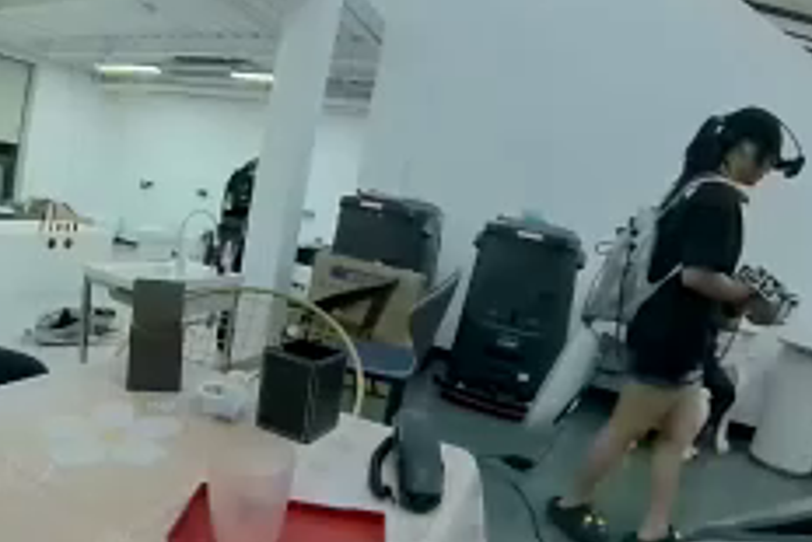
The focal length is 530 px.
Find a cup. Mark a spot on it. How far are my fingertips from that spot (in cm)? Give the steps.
Where the fingertips would meet: at (427, 539), depth: about 11.0 cm
Cup: at (250, 477), depth: about 40.4 cm
Ahead = object depth - fingertip depth = 40.4 - 11.0 = 29.4 cm
Right of the fingertips: about -12.2 cm
Down from the fingertips: about 9.2 cm
Distance = sqrt(ahead^2 + right^2 + down^2) = sqrt(29.4^2 + (-12.2)^2 + 9.2^2) = 33.1 cm
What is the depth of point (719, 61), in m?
2.93
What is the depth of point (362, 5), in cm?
331.0
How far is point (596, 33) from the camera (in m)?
3.08
